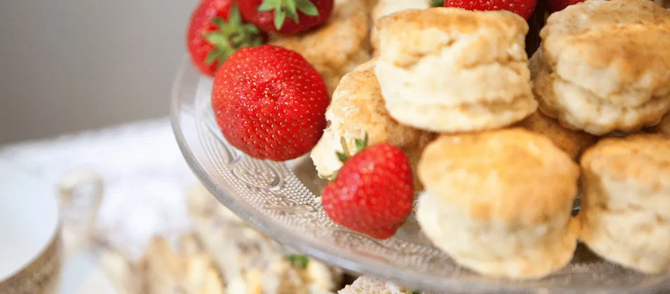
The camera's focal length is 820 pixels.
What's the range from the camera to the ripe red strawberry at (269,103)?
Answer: Somewhere near 30.4 centimeters.
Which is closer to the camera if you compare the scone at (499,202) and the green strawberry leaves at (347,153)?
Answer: I'd say the scone.
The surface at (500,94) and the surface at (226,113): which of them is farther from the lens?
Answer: The surface at (226,113), I'd say.
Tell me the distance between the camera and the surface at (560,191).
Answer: Estimated at 23.9 centimeters.
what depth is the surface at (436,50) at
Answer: Looks like 25.5 centimeters.
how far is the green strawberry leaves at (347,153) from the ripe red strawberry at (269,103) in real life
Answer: About 4.3 centimeters.
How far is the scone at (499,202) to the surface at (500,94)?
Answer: My estimate is 4.1 centimeters.
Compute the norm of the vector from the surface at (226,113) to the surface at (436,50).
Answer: About 9.2 centimeters apart.
